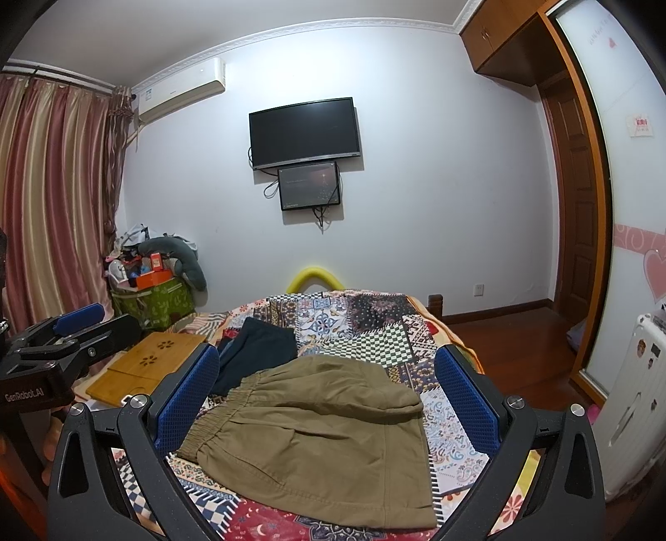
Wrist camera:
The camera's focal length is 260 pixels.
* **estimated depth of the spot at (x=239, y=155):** 1.66 m
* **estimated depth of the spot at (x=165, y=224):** 1.83 m
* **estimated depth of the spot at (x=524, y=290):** 1.74 m
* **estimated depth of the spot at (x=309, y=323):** 0.96 m
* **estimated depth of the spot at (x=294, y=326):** 0.95 m
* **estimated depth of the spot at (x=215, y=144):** 1.65 m
